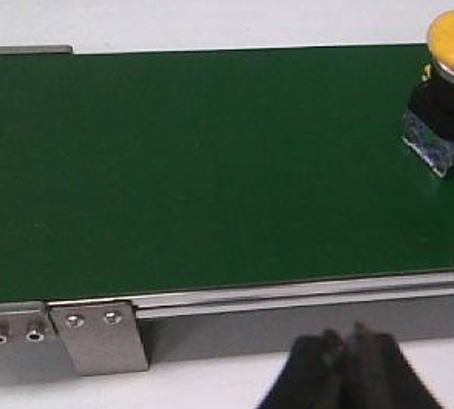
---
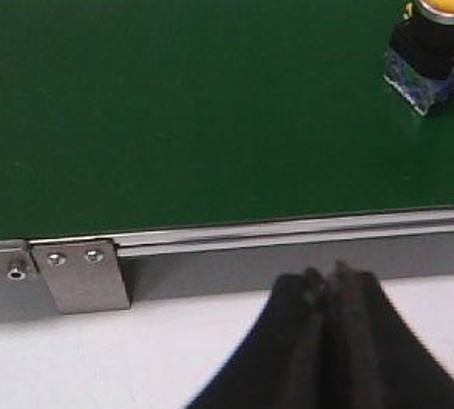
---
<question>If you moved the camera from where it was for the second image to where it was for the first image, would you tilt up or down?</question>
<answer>Up.</answer>
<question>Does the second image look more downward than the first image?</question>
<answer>Yes.</answer>
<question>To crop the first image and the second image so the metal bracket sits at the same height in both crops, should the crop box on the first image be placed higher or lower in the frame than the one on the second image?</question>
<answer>Lower.</answer>
